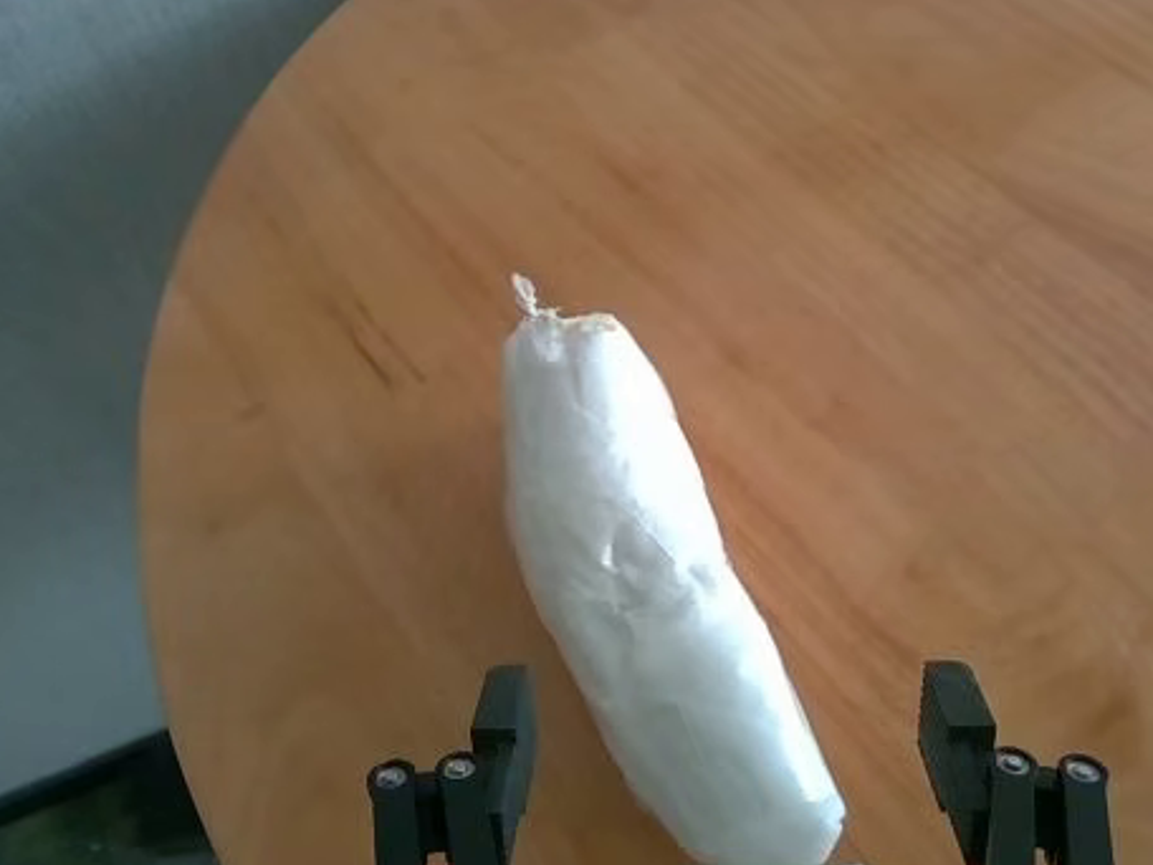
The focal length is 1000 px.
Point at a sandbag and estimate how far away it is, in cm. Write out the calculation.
Position in the image: (648, 567)
Edges: (544, 623), (723, 546)
Span in the image = √((723 − 544)² + (623 − 546)²) = 195 px
Real span ≈ 4.2 cm
Distance = focal length × real span ÷ span in the image = 1000 × 4.2 ÷ 195 = 21.5 cm
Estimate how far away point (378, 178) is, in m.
0.336
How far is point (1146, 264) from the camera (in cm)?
30.1
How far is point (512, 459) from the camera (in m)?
0.228
